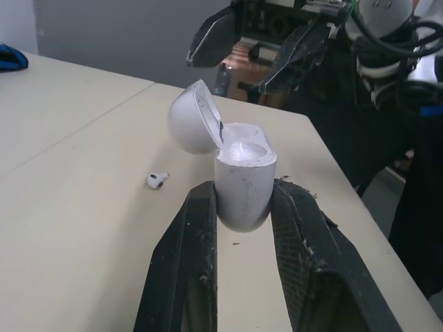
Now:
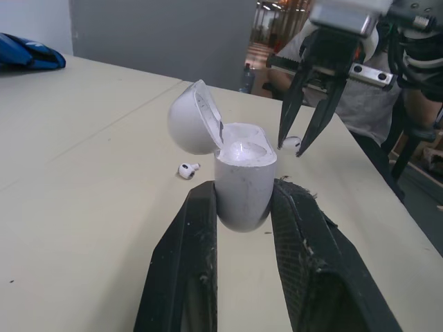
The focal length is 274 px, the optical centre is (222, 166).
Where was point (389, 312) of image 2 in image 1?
on the gripper
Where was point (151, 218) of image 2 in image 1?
[117, 232]
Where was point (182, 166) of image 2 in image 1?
[150, 176]
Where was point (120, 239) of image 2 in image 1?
[82, 257]
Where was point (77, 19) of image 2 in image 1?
[41, 16]
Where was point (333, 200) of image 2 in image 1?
hidden
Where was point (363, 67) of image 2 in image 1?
moved
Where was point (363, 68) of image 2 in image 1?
moved
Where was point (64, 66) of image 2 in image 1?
[26, 67]
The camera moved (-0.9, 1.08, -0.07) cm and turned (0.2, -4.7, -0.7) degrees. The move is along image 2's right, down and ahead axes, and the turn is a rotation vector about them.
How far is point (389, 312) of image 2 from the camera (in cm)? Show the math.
Match in image 1: it moves with the camera, so can't triangulate
Depth by eye ~ 5.3 cm
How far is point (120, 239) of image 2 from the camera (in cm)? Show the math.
Match in image 1: (82, 257)
Lens distortion: small
With the camera's turn undone = (82, 257) rotated by (-0.2, 4.7, 0.7) degrees = (108, 253)
Disparity in y = 253 - 239 = 14 px
Pixels from centre = 253 - 166 = 87 px
Depth = (focal length * move down - pixels from centre * move ahead) / disparity = (274 * 1.08 - 87 * (-0.07)) / 14 = (295.92 - (-6.09)) / 14 = 302.01 / 14 = 21.6 cm
